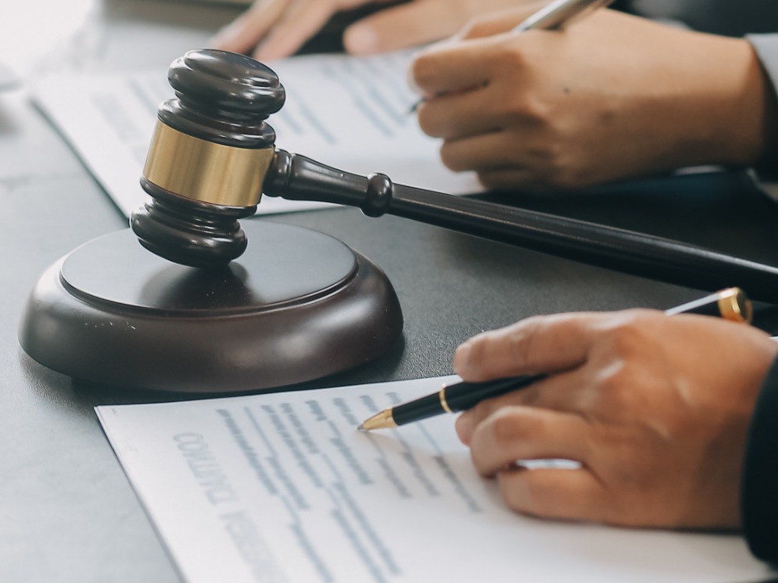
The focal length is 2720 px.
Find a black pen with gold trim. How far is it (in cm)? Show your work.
Pixel: (517, 382)
Endpoints: (358, 428), (748, 299)
Size in the image = √((748 − 358)² + (428 − 299)²) = 411 px
Physical size ≈ 13.0 cm
Depth = focal length × physical size / size in the image = 2720 × 13.0 / 411 = 86.0 cm
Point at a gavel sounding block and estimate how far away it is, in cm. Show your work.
Pixel: (210, 312)
Endpoints: (24, 320), (399, 305)
Size in the image = √((399 − 24)² + (320 − 305)²) = 375 px
Physical size ≈ 12.6 cm
Depth = focal length × physical size / size in the image = 2720 × 12.6 / 375 = 91.4 cm
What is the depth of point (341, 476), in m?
0.848
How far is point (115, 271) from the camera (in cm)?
93.1
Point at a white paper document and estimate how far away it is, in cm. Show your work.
Pixel: (371, 521)
Endpoints: (126, 476), (769, 578)
Size in the image = √((769 − 126)² + (578 − 476)²) = 651 px
Physical size ≈ 19.6 cm
Depth = focal length × physical size / size in the image = 2720 × 19.6 / 651 = 81.9 cm
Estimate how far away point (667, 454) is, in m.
0.818
